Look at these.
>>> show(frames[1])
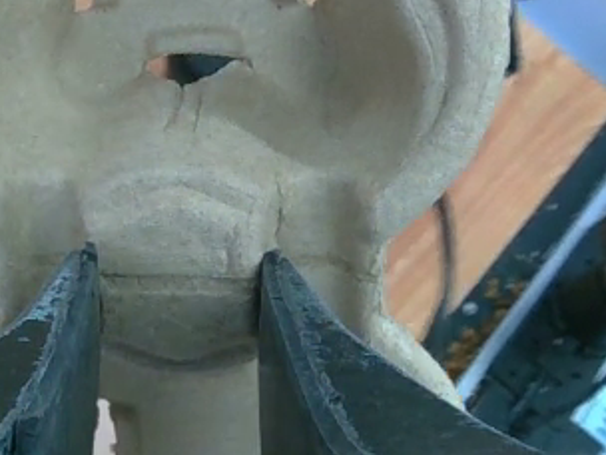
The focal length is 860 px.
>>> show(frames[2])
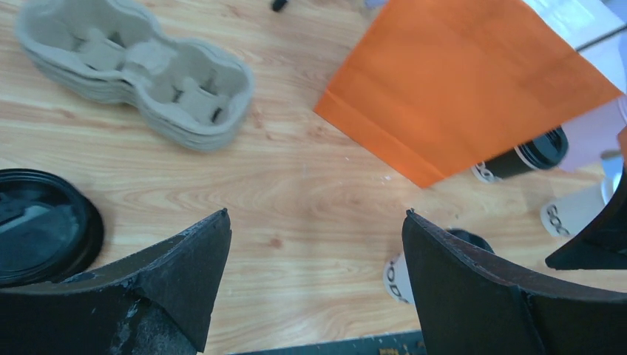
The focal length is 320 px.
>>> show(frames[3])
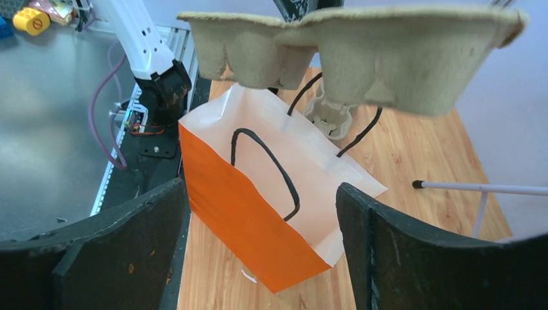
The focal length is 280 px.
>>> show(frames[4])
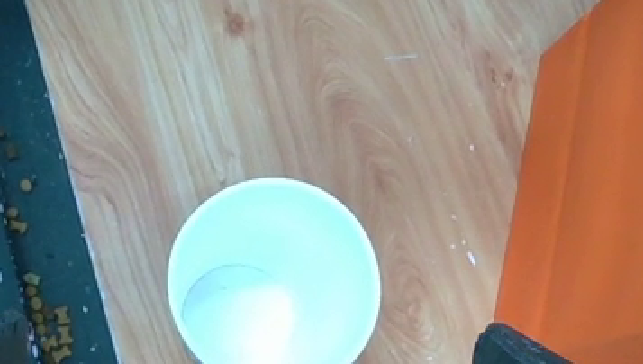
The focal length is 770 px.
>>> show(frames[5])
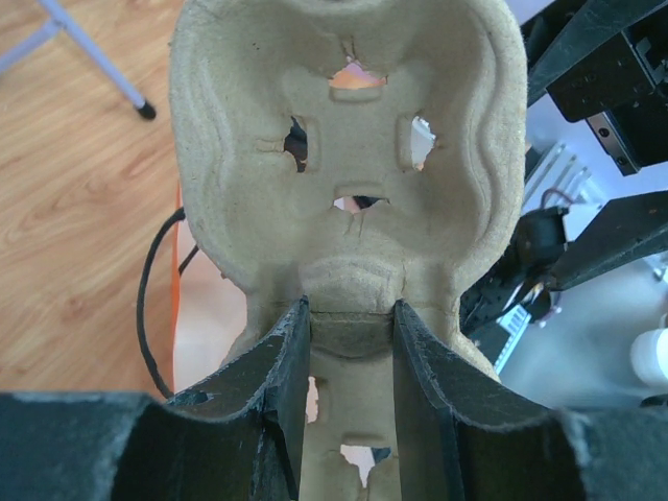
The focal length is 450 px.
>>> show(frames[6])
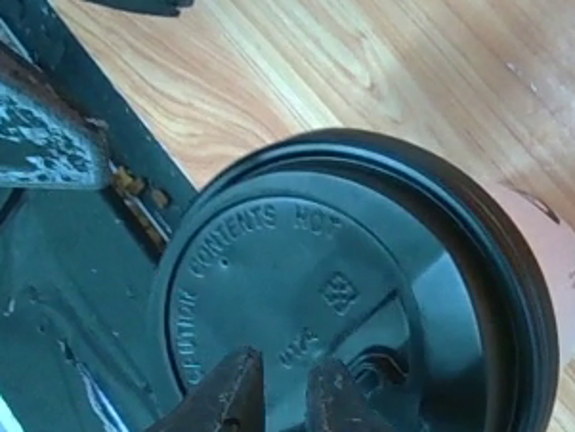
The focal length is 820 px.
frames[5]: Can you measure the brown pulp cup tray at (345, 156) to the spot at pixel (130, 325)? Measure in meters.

0.420 meters

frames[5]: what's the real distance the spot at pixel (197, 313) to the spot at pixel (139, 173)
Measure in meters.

0.185 meters

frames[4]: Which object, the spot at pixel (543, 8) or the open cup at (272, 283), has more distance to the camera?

the spot at pixel (543, 8)

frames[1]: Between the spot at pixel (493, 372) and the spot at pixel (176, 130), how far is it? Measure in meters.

0.583 meters

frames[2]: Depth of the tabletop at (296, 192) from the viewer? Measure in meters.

0.418 meters

